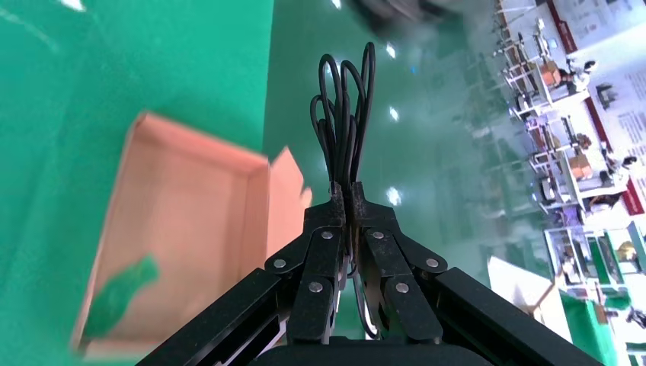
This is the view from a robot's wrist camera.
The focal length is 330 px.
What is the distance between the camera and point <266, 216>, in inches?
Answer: Depth: 17.0 inches.
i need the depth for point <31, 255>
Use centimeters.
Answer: Roughly 27.9 centimeters.
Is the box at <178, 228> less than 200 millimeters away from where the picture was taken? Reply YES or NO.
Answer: NO
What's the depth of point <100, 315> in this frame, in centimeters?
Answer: Maybe 30.2 centimeters.
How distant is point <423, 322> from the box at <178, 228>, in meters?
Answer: Around 0.349 meters.
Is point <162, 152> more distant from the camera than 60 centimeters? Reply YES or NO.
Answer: NO
